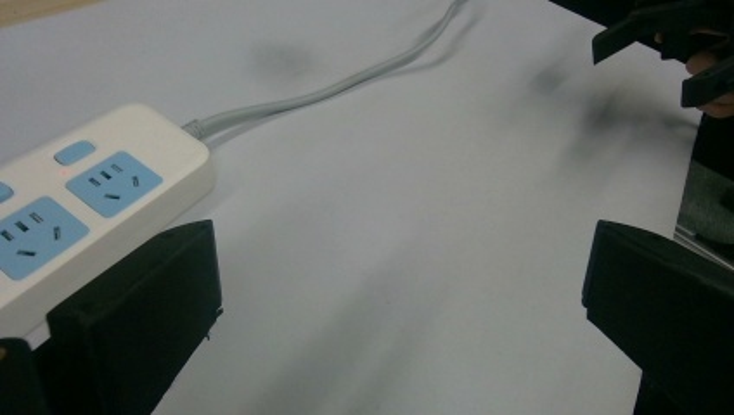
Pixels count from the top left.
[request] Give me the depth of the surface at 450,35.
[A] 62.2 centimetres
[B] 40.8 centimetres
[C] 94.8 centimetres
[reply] [B]
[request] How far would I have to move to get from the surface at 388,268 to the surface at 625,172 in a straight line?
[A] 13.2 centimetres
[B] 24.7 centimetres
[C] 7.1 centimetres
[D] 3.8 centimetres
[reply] [B]
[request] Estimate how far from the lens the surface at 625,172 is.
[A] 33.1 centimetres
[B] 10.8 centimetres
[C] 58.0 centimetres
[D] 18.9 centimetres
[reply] [A]
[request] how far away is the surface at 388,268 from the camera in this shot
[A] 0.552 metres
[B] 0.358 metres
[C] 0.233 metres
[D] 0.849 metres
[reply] [C]
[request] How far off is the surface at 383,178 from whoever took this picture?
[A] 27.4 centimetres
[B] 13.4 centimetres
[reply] [A]
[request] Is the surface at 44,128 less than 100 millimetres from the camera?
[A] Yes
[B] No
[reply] [B]
